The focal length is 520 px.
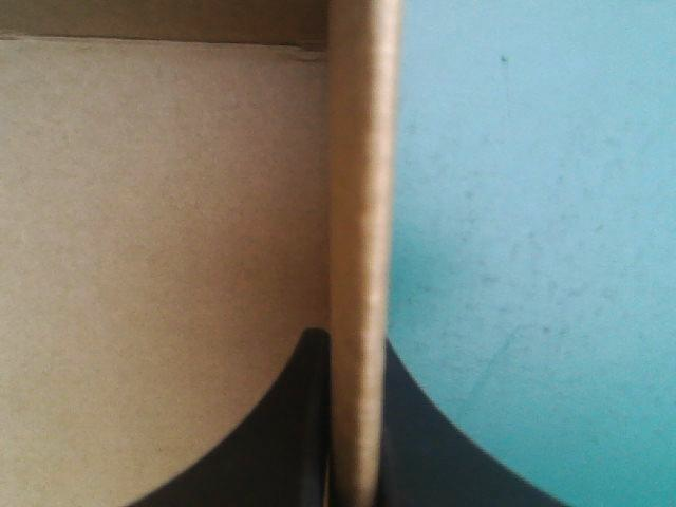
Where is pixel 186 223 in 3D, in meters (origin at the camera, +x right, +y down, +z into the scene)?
(-0.047, -0.002, 0.163)

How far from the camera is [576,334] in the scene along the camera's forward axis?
177 millimetres

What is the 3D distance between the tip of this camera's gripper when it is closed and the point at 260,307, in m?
0.054

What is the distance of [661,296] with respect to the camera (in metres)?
0.176

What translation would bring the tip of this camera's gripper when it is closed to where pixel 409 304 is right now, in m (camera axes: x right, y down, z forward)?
(0.023, -0.007, 0.052)

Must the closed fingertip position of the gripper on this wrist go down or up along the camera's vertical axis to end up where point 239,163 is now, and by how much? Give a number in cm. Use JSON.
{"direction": "up", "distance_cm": 5.2}

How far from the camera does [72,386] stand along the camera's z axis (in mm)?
174

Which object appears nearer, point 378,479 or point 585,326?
point 378,479

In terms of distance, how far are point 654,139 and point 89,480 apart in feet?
0.718

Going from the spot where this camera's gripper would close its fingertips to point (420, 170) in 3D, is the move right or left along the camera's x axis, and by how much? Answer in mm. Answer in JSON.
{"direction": "right", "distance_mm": 26}

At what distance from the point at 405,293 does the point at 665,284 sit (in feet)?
0.285

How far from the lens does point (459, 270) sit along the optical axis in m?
0.173

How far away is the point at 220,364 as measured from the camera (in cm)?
17.3

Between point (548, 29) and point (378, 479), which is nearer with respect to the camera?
point (378, 479)

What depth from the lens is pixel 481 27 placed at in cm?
16.1

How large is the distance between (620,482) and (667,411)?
0.030m

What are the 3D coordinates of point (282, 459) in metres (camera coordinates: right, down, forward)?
(-0.007, 0.031, 0.070)

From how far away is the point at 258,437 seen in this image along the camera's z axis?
0.076m

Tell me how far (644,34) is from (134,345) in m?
0.189

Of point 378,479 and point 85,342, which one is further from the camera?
point 85,342

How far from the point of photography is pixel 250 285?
0.168 metres

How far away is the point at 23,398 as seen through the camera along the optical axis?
0.573 ft

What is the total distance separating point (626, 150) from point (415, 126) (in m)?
0.068

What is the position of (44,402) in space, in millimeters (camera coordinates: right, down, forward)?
(-97, 58, 175)

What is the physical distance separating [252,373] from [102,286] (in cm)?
5.5
